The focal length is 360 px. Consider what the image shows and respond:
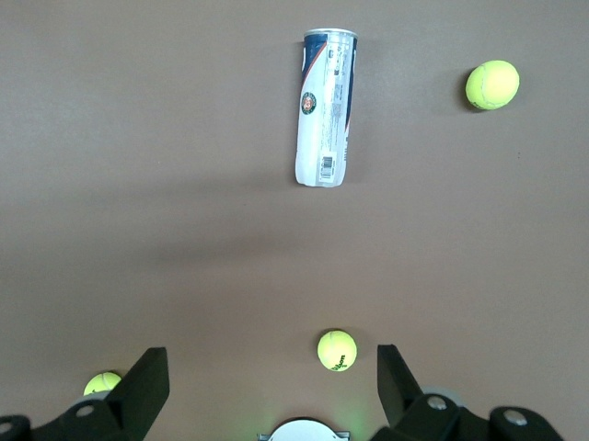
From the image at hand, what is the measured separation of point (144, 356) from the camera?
0.481 feet

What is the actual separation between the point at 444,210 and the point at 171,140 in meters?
0.459

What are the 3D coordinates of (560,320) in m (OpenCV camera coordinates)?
(0.472, 0.177, 0.633)

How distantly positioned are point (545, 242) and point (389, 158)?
0.304 m

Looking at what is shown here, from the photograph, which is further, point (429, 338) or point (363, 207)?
point (429, 338)

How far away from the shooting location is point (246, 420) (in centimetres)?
71.2

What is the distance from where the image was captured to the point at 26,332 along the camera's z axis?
67.2 cm

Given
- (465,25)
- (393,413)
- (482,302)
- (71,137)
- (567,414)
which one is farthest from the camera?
(567,414)

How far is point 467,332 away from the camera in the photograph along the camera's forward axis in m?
0.645

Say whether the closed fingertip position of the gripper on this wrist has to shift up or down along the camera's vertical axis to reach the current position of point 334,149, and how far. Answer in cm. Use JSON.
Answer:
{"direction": "up", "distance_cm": 16.2}

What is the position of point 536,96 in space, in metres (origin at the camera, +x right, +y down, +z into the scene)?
(0.362, -0.189, 0.533)

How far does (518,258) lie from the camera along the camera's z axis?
603 mm

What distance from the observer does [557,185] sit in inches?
22.35

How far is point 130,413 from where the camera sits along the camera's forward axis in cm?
11.6

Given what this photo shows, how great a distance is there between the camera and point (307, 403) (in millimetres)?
697

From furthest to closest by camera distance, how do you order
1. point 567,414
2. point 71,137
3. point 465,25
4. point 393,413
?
point 567,414 → point 71,137 → point 465,25 → point 393,413

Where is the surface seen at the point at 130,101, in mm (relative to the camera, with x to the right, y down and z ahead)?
(-261, -189, 554)

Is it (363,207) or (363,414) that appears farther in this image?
(363,414)

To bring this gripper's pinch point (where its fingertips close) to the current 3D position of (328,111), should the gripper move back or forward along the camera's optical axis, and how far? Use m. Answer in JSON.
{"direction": "forward", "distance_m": 0.322}

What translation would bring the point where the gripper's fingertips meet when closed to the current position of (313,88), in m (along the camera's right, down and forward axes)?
(0.033, -0.242, 0.320)

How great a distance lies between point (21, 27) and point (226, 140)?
342 millimetres

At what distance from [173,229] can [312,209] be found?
0.240m

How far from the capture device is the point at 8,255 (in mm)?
630

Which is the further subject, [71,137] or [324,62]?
[71,137]

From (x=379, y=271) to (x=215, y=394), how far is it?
0.404 metres

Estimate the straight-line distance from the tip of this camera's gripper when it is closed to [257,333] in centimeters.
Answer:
51.9

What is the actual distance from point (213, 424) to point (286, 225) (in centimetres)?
44.7
